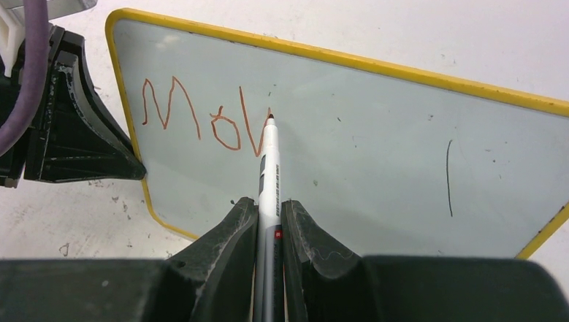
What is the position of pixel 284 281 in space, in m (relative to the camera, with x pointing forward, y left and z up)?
(0.104, 0.000, -0.040)

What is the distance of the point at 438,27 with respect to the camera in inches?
17.58

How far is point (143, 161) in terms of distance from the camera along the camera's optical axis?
0.905ft

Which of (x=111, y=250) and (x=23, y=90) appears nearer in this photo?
(x=23, y=90)

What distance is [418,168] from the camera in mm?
189

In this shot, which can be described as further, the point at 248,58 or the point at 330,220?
the point at 330,220

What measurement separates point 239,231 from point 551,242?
37.4 cm

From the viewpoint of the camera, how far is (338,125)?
19.3cm

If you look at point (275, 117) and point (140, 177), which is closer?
point (275, 117)

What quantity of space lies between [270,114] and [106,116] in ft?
0.475

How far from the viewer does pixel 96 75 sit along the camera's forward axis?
431 millimetres

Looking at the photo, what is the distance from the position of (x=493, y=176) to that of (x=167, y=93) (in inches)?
8.33

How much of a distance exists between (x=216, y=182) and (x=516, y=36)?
450 mm

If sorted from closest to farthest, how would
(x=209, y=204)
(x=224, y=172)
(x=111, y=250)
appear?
(x=224, y=172) → (x=209, y=204) → (x=111, y=250)

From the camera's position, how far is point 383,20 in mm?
455

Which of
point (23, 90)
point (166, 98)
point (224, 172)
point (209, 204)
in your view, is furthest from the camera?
point (209, 204)

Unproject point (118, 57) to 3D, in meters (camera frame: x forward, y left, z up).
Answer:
(0.219, 0.117, 0.073)

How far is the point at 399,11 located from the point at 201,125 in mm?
374

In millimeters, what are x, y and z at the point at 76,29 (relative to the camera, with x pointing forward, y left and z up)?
(466, 314, 198)

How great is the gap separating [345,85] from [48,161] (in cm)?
21.8

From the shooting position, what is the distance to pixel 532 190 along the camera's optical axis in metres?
0.172

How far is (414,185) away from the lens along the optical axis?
0.196 meters

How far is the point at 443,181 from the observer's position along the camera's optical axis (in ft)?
0.615
